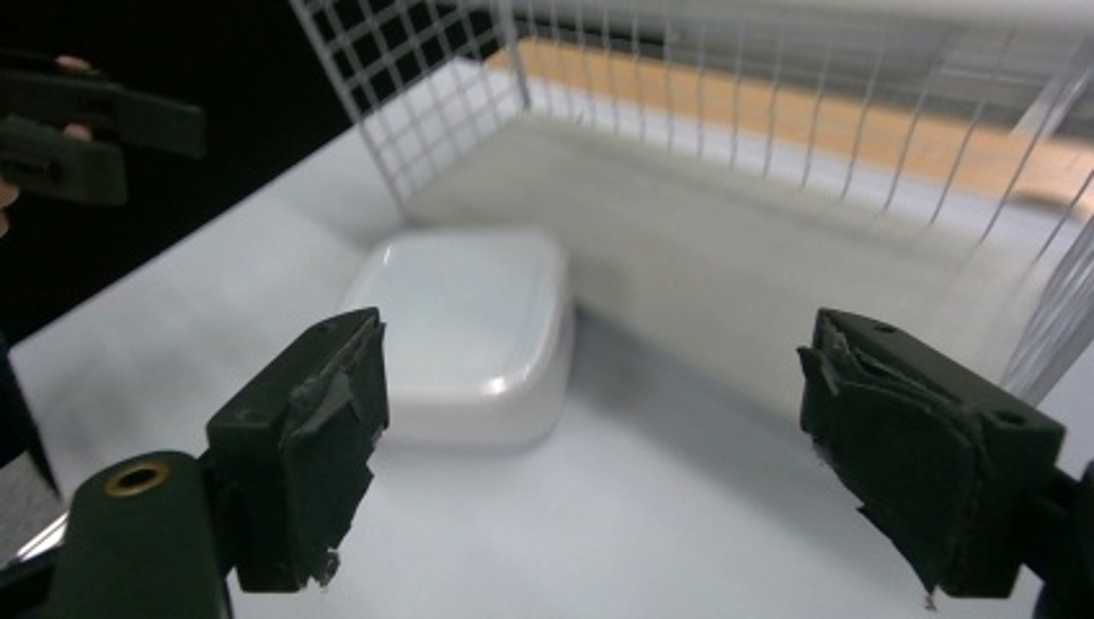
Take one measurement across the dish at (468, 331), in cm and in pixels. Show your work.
Actual size: about 12.2 cm
Edge pixels: (457, 230), (457, 444)
Apparent size = 444 - 230 = 214 px
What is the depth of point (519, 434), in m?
0.29
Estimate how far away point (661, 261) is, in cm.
34.6
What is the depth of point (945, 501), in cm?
6.7
